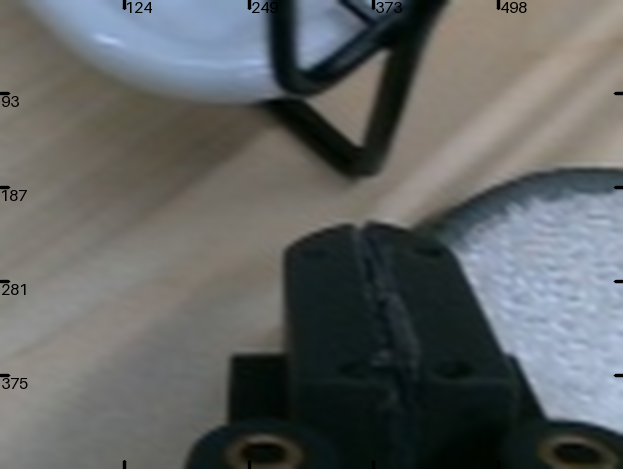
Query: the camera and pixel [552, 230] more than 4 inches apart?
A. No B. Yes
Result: B. Yes
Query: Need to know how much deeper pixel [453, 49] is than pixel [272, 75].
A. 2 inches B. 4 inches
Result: A. 2 inches
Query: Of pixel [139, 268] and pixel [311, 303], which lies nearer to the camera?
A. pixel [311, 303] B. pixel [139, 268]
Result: A. pixel [311, 303]
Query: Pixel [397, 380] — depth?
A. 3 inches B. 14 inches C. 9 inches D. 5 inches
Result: A. 3 inches
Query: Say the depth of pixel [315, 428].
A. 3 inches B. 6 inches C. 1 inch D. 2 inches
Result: A. 3 inches
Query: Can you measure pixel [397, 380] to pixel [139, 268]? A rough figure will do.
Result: 2 inches
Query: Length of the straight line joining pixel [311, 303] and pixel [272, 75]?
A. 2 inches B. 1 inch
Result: B. 1 inch
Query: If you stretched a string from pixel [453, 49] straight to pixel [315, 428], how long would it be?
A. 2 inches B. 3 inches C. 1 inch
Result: B. 3 inches
